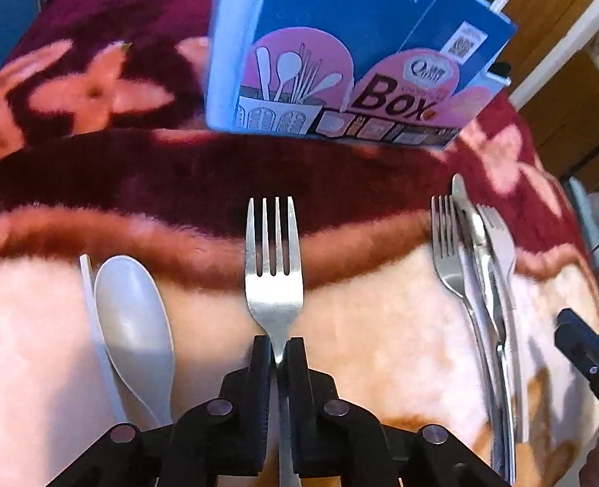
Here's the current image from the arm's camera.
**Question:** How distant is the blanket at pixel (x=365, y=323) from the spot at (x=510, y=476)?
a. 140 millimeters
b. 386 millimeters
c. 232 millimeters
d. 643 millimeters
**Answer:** a. 140 millimeters

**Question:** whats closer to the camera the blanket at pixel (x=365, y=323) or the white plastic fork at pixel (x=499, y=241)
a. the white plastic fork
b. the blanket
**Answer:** b. the blanket

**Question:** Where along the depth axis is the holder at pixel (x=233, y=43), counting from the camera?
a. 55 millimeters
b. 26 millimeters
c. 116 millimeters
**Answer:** c. 116 millimeters

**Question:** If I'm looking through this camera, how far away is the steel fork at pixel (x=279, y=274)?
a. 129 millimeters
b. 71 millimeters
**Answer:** a. 129 millimeters

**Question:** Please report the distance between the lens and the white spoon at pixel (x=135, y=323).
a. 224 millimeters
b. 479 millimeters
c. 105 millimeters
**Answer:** c. 105 millimeters

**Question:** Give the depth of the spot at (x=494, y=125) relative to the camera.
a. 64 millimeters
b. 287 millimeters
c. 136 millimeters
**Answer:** b. 287 millimeters

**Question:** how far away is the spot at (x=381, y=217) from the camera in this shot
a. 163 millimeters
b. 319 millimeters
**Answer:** a. 163 millimeters

